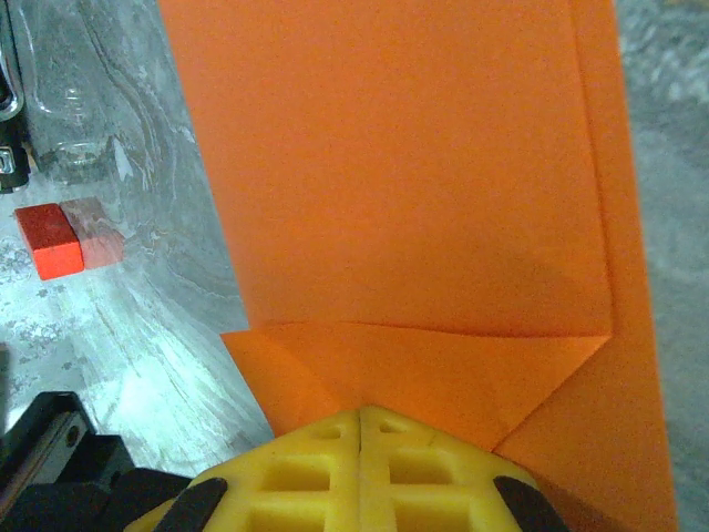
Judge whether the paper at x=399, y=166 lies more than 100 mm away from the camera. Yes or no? No.
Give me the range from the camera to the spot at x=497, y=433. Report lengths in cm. About 6.7 cm.
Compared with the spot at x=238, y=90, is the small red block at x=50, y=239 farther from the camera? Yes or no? Yes.
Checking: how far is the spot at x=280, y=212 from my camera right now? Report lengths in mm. About 98 mm.
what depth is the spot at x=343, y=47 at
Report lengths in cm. About 6.9 cm.
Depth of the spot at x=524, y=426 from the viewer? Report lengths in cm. About 6.3 cm.
